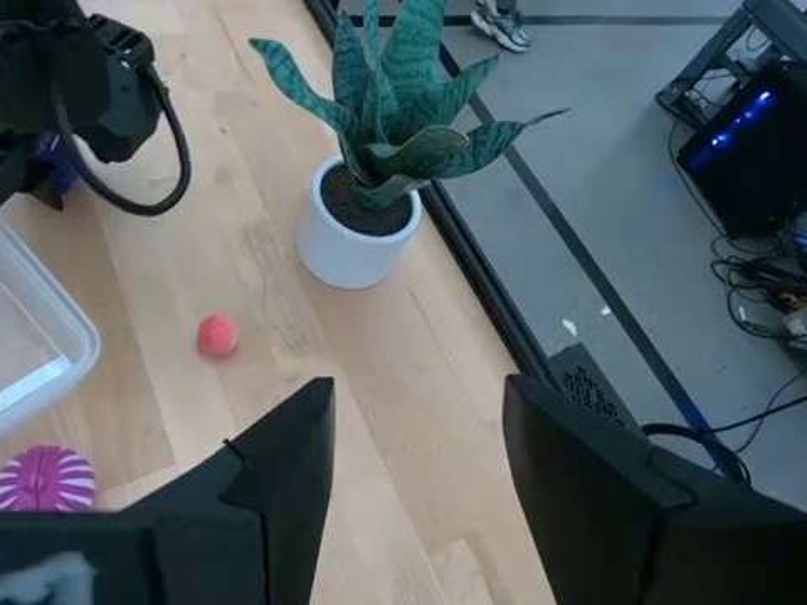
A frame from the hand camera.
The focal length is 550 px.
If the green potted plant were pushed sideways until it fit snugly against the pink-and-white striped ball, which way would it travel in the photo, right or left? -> Left
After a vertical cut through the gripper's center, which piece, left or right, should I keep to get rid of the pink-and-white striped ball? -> Right
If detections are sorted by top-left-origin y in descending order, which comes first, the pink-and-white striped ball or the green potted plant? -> The pink-and-white striped ball
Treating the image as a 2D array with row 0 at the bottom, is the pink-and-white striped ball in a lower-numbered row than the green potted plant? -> Yes
